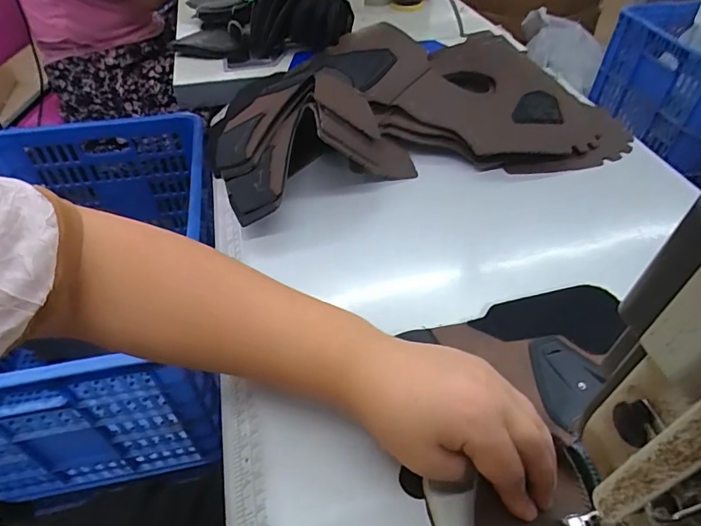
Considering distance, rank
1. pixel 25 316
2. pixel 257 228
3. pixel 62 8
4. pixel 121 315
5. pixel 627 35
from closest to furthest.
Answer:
pixel 25 316
pixel 121 315
pixel 257 228
pixel 62 8
pixel 627 35

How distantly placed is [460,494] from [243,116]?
1.413ft

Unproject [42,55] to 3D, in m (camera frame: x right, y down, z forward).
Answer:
(-0.628, -0.423, 0.938)

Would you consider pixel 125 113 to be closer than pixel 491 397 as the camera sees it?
No

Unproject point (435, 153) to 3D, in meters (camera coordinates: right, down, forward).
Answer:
(0.098, -0.125, 0.525)

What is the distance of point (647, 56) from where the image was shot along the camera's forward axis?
107.8cm

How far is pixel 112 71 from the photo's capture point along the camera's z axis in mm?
954

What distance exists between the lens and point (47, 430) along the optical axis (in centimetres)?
58.6

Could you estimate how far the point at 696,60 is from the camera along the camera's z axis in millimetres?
992

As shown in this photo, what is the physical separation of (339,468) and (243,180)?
280 millimetres

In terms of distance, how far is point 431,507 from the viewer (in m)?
0.281

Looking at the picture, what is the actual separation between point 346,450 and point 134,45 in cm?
98.5

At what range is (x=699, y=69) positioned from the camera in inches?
39.38

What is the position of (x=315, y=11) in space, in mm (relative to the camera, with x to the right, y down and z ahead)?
(-52, -373, 681)

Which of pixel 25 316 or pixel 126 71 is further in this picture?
pixel 126 71

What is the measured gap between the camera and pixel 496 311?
0.374m

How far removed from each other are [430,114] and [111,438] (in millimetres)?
590

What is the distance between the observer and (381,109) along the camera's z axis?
549 millimetres

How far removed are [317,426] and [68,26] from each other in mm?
996

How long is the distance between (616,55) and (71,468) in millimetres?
1431

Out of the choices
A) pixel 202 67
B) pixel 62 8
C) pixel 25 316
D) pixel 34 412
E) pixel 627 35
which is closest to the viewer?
pixel 25 316

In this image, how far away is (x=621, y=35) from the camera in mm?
1134

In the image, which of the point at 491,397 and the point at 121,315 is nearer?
the point at 491,397
